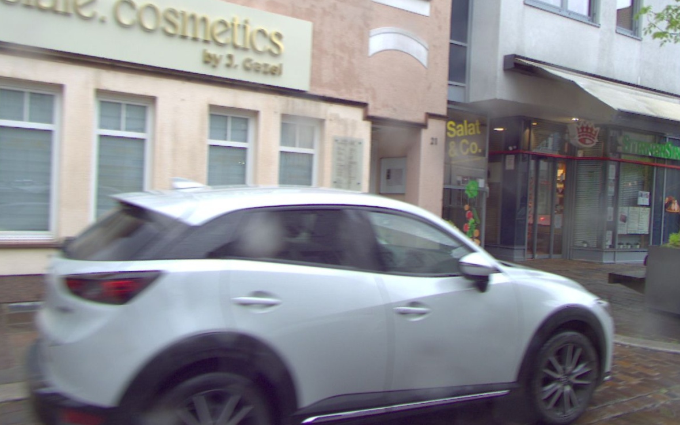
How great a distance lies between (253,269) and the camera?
2822mm

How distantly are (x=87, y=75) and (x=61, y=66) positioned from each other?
0.99ft

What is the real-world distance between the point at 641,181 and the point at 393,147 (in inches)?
280

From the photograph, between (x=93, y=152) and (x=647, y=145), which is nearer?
(x=93, y=152)

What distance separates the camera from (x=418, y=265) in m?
3.36

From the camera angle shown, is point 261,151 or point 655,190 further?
point 655,190

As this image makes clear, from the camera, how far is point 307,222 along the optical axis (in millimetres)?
3154

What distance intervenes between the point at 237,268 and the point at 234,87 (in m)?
5.65

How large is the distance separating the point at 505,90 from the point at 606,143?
13.1ft

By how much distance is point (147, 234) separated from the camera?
2638mm

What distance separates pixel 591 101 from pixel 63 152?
994 centimetres

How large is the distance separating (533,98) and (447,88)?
1.69 meters

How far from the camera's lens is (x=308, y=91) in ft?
28.3

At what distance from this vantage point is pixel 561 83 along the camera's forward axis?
11199 mm

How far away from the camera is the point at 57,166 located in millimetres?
6751

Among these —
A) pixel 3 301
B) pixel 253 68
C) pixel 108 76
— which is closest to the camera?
pixel 3 301

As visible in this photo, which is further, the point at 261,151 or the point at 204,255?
the point at 261,151

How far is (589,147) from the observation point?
13.1m

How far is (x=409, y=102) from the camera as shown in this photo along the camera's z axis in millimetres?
9808

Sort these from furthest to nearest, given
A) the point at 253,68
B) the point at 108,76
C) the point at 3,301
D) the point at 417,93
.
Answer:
1. the point at 417,93
2. the point at 253,68
3. the point at 108,76
4. the point at 3,301

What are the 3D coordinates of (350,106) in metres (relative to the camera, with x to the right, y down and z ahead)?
(0.17, -1.63, 9.07)

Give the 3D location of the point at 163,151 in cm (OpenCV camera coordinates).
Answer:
(-236, -78, 744)

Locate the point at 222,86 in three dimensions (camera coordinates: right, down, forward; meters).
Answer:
(-1.65, -1.70, 7.87)
